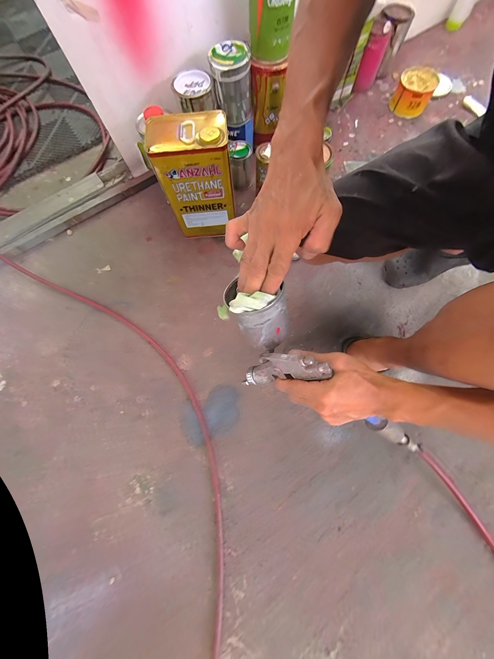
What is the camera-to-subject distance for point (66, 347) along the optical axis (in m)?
0.605

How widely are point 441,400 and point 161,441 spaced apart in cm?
53.7

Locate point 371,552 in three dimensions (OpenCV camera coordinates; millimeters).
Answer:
(251, 447, 439)

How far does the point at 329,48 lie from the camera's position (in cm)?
21.4

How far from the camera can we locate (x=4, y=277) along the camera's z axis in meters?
0.684

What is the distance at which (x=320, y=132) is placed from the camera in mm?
232

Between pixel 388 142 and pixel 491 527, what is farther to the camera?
pixel 388 142

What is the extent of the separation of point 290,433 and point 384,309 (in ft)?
1.311

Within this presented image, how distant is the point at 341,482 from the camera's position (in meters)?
0.474

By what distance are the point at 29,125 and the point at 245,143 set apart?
3.050ft

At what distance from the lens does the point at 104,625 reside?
440mm

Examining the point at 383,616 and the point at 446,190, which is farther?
the point at 383,616

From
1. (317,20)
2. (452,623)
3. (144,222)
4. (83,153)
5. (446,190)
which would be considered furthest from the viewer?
(83,153)

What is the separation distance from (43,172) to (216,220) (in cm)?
75.2

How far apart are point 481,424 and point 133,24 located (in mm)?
929

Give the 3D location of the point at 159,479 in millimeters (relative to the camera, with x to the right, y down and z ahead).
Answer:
(-199, 341, 498)

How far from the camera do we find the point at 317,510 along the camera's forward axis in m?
0.466

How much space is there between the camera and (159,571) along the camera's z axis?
0.456m

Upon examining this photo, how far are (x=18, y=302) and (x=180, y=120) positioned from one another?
0.684 meters

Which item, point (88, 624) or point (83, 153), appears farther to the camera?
point (83, 153)

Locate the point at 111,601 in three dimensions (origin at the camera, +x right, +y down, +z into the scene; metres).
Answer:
(-0.278, 0.557, 0.449)

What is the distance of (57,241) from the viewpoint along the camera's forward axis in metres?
0.716

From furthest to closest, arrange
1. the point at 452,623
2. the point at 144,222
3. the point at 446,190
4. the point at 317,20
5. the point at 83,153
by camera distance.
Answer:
the point at 83,153 → the point at 144,222 → the point at 452,623 → the point at 446,190 → the point at 317,20
